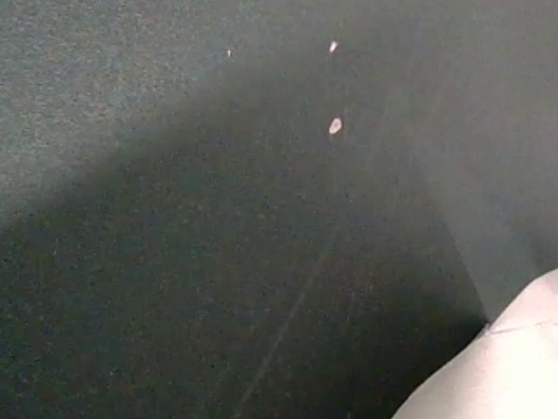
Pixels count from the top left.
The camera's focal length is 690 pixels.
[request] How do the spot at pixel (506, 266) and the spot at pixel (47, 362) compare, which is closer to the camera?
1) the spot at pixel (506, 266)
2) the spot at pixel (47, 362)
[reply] 2
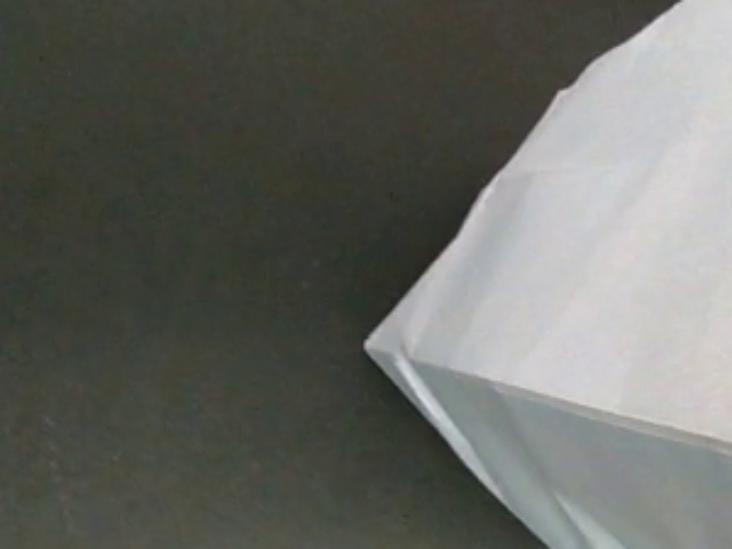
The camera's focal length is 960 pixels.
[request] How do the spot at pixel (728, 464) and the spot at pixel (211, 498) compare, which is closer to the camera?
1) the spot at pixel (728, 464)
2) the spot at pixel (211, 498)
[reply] 1
